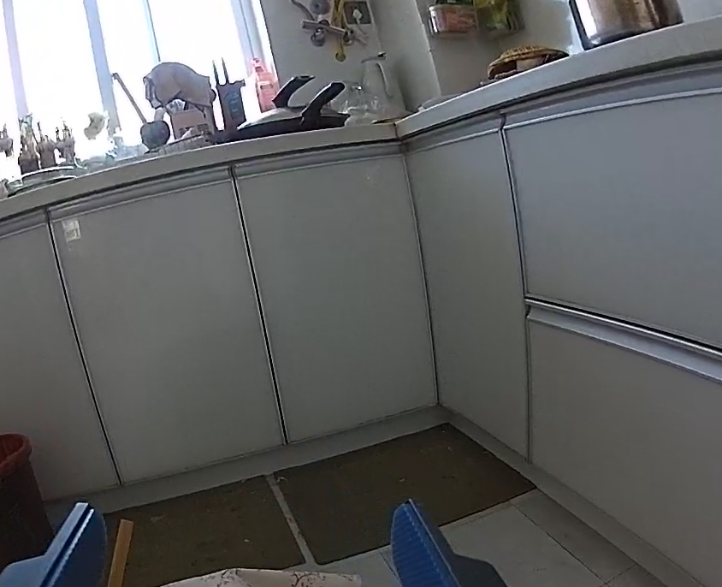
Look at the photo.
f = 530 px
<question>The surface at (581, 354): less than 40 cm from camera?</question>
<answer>no</answer>
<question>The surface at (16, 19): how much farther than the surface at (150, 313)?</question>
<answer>35.8 cm behind.</answer>
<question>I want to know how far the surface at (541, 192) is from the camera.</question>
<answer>Around 81.6 cm.</answer>
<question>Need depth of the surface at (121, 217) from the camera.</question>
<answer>It's roughly 100.7 cm from the lens.</answer>
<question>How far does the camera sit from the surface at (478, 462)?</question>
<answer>I'd estimate 116.1 cm.</answer>
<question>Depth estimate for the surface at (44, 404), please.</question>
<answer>97.9 cm, roughly.</answer>
